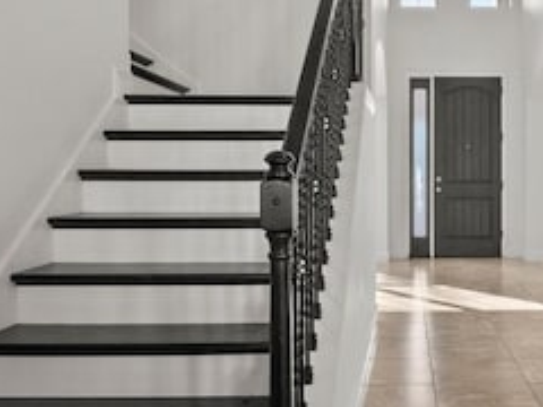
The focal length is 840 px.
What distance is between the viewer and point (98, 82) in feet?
13.9

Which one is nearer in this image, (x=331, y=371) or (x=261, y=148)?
(x=331, y=371)

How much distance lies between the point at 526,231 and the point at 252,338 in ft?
28.7

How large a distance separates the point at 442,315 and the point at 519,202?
181 inches

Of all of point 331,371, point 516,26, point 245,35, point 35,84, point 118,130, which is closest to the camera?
point 331,371

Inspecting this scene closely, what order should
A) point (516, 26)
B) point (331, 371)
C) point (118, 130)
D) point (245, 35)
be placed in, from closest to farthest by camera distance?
point (331, 371) → point (118, 130) → point (245, 35) → point (516, 26)

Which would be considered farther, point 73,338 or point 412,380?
point 412,380

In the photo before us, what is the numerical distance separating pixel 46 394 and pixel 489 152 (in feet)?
29.9

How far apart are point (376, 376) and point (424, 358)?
57cm

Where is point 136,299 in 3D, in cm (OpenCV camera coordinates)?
(-47, 35, 318)

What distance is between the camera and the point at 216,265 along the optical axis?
339cm

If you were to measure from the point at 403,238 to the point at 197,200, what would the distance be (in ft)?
26.5

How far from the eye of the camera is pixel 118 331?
3.07 metres

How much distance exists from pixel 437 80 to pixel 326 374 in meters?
9.05

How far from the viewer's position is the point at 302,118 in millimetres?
2381

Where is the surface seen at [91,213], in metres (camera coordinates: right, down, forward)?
(-0.77, 0.04, 3.93)

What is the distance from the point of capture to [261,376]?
2847 millimetres

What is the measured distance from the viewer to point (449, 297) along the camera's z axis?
7968 mm

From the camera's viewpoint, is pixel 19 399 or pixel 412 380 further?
pixel 412 380

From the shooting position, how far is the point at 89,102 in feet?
13.6

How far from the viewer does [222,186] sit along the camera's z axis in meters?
3.77

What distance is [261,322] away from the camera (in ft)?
10.2

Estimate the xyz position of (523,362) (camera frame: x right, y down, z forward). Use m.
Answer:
(1.58, 1.01, 5.12)
